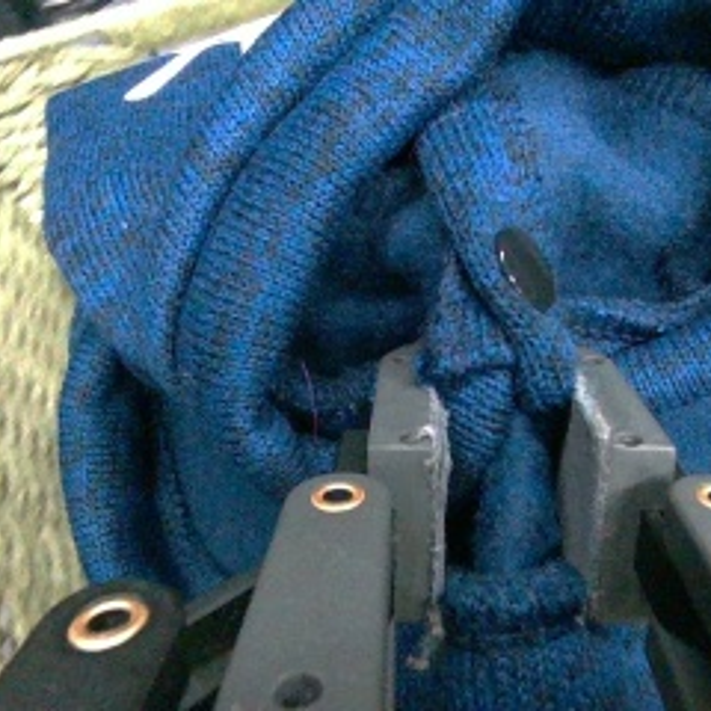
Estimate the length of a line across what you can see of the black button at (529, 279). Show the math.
Actual size ≈ 1.2 cm
Opposite edges: (504, 233), (546, 308)
Size in the image = √((546 - 504)² + (308 - 233)²) = 86 px
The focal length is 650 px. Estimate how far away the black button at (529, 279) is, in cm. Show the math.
Distance = focal length · actual size / size in the image = 650 · 1.2 / 86 = 9.1 cm
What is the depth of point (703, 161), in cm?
10.0
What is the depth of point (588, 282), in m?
0.104
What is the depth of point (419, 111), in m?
0.087
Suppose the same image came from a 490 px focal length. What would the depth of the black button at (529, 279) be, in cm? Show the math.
Distance = focal length · actual size / size in the image = 490 · 1.2 / 86 = 6.8 cm
